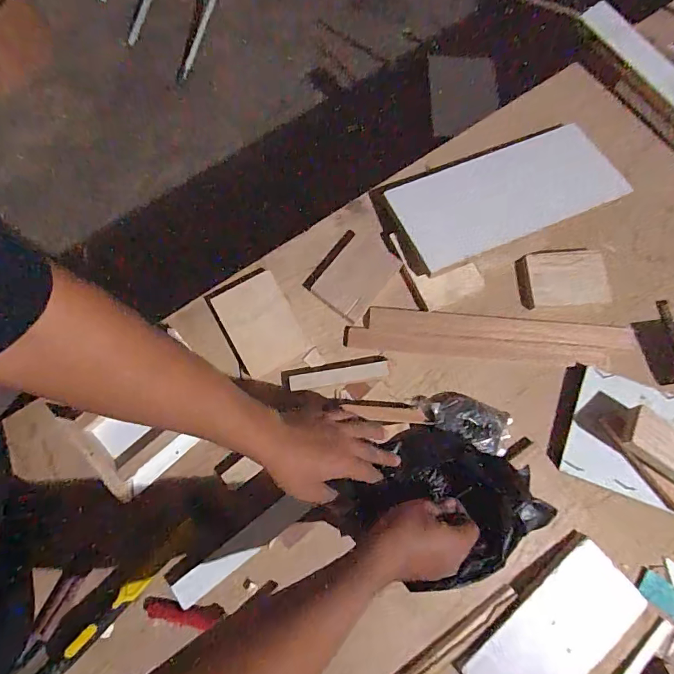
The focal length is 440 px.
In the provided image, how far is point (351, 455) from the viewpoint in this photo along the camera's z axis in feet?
1.67

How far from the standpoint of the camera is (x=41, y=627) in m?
0.50

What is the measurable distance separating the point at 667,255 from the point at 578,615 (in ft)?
1.63

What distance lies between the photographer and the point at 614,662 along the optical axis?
1.655ft

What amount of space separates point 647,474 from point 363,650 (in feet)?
1.32

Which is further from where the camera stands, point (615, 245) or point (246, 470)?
point (615, 245)

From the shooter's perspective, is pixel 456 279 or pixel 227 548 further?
pixel 456 279

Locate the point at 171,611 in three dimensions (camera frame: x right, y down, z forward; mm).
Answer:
(-197, 327, 523)

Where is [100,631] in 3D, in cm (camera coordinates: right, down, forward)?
(-27.4, 34.1, 50.9)

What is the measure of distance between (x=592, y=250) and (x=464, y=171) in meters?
0.21

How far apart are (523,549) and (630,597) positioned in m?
0.13

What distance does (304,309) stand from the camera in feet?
2.03

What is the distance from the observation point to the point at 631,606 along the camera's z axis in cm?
52.2

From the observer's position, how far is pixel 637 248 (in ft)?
2.05

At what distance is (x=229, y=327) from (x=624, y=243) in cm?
56.8

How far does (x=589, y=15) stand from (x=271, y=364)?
0.71 metres

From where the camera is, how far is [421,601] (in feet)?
1.79

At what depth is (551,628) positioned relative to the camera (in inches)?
20.19

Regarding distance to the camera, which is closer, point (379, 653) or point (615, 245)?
point (379, 653)

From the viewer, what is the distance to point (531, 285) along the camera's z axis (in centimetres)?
61.0

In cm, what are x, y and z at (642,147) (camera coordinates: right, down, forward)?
(46.2, -28.6, 66.5)
